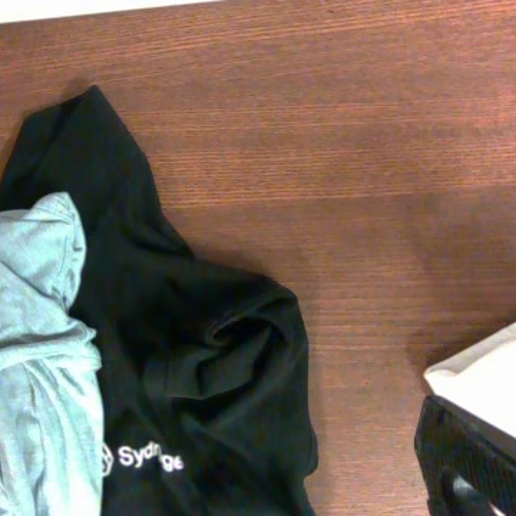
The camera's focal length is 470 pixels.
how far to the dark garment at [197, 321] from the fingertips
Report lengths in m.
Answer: 0.200
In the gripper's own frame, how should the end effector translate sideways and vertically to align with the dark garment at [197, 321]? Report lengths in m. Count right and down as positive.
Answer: [-0.007, 0.094]
